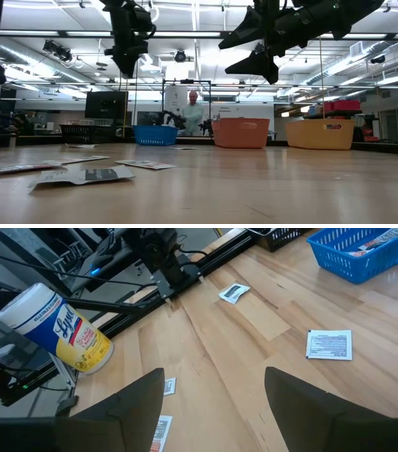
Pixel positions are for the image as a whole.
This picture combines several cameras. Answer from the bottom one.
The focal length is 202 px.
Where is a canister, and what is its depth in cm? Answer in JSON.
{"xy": [59, 327], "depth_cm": 41.3}
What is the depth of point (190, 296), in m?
0.519
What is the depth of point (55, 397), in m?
2.111
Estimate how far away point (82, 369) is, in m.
0.479
